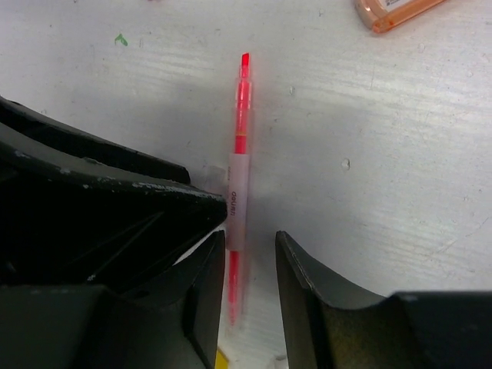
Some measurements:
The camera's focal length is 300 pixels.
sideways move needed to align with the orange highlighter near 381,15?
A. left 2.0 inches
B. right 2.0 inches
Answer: B. right 2.0 inches
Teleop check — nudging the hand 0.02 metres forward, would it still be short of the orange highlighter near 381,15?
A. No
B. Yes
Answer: B. Yes
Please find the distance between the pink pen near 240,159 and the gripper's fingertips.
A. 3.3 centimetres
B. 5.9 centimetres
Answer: A. 3.3 centimetres
